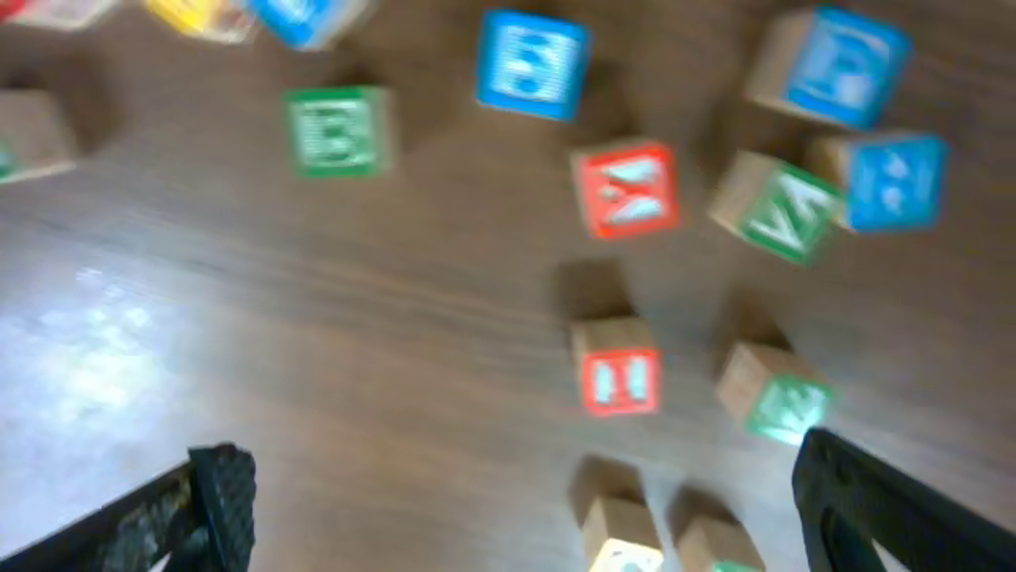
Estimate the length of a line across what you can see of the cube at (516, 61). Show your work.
Real size ≈ 3.5 cm
Edges: (479, 55), (582, 74)
Apparent size = √((582 - 479)² + (74 - 55)²) = 105 px
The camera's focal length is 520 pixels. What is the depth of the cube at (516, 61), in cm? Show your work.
Depth = focal length · real size / apparent size = 520 · 3.5 / 105 = 17.3 cm
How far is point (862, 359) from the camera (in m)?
0.24
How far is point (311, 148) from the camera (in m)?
0.18
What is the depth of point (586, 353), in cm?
21.2
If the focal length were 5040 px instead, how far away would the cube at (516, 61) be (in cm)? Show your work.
Depth = focal length · real size / apparent size = 5040 · 3.5 / 105 = 168.0 cm
